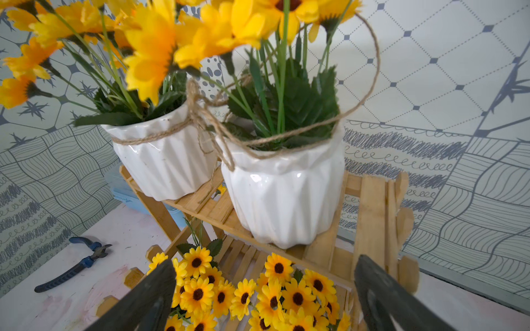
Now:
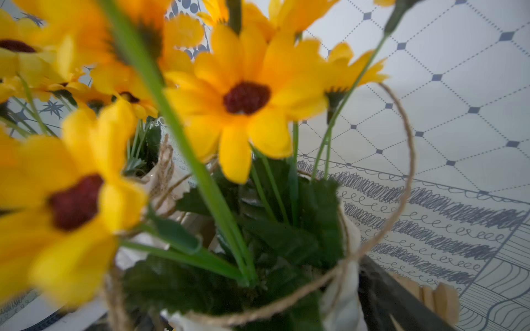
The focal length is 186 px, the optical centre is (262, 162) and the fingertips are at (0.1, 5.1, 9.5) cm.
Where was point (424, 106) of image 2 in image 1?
[398, 58]
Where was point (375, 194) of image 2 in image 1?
[358, 143]
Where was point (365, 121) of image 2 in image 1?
[350, 76]
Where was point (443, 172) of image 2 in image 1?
[410, 116]
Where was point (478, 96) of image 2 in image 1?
[436, 49]
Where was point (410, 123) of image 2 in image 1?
[387, 75]
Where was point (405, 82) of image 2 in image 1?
[383, 39]
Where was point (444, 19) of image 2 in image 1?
out of view
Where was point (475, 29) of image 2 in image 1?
out of view
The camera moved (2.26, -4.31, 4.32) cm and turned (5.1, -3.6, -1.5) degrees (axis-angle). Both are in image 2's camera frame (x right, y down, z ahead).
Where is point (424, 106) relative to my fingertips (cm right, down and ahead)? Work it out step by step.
Match in image 1: (398, 58)
Lens distortion: small, but non-square pixels can throw off triangulation
Estimated depth: about 19.5 cm
Right of the camera: about 17.1 cm
Down from the camera: about -5.5 cm
Offset = (right, down, depth) - fingertips = (17.1, -5.5, 19.5) - (0.1, 5.1, 9.5) = (17.0, -10.6, 10.0) cm
Between the fingers? no
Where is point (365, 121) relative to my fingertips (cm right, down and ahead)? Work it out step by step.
Match in image 1: (350, 76)
Lens distortion: small, but non-square pixels can throw off triangulation
Estimated depth: about 23.4 cm
Right of the camera: about 13.0 cm
Down from the camera: about -4.8 cm
Offset = (right, down, depth) - fingertips = (13.0, -4.8, 23.4) - (0.1, 5.1, 9.5) = (12.9, -9.9, 13.9) cm
Between the fingers? no
